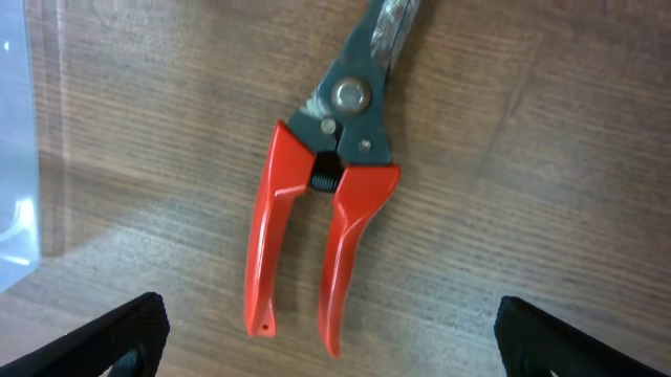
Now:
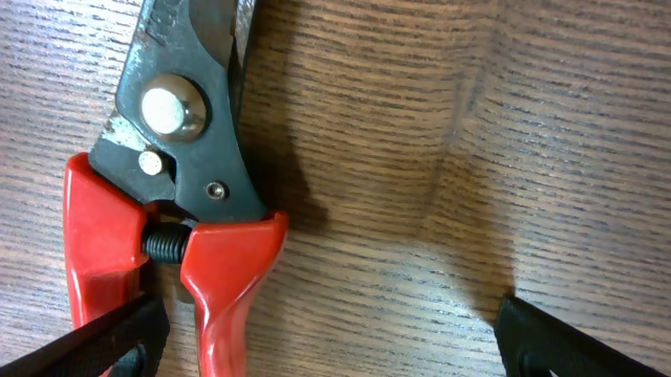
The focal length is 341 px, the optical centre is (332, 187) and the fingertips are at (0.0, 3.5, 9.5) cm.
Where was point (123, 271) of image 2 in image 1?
[294, 195]
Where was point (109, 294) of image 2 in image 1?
[283, 210]
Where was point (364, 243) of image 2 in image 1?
[437, 195]
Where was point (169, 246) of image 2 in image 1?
[327, 181]
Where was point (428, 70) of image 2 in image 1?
[490, 89]
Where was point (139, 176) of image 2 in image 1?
[316, 135]
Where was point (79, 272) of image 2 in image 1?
[271, 192]
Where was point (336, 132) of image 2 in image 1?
[431, 121]
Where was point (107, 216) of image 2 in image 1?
[295, 157]
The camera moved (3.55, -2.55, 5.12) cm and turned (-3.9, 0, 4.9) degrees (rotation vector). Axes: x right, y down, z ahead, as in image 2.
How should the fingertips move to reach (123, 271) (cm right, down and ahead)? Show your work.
Match in image 1: (294, 195)
Lens distortion: small
Corrected for the turn = (294, 195) rotated by (3.9, 0, -4.9) degrees = (294, 175)
Disparity in x = 294 - 123 = 171 px
Pixels from centre = 294 - 332 = -38 px
Depth = (focal length * move right - pixels from centre * move ahead) / disparity = (341 * 3.55 - (-38) * 5.12) / 171 = (1210.55 - (-194.56)) / 171 = 1405.11 / 171 = 8.2 cm
Right of the camera = (x - centre x) * depth / focal length = (123 - 332) * 8.2 / 341 = -5.0 cm
Down from the camera = (y - centre y) * depth / focal length = (271 - 187) * 8.2 / 341 = 2.0 cm
From the fingertips = (right, down, depth) - fingertips = (-5.0, 2.0, 8.2) - (0.0, 3.5, 9.5) = (-5.0, -1.5, -1.3) cm
Would closing now pinch that exact spot? no
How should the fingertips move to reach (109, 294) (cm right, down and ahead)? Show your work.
Match in image 1: (283, 210)
Lens distortion: small
Corrected for the turn = (283, 210) rotated by (3.9, 0, -4.9) degrees = (284, 191)
Disparity in x = 284 - 109 = 175 px
Pixels from centre = 284 - 332 = -48 px
Depth = (focal length * move right - pixels from centre * move ahead) / disparity = (341 * 3.55 - (-48) * 5.12) / 175 = (1210.55 - (-245.76)) / 175 = 1456.31 / 175 = 8.3 cm
Right of the camera = (x - centre x) * depth / focal length = (109 - 332) * 8.3 / 341 = -5.4 cm
Down from the camera = (y - centre y) * depth / focal length = (294 - 187) * 8.3 / 341 = 2.6 cm
From the fingertips = (right, down, depth) - fingertips = (-5.4, 2.6, 8.3) - (0.0, 3.5, 9.5) = (-5.4, -0.9, -1.2) cm
Would closing now pinch that exact spot? no
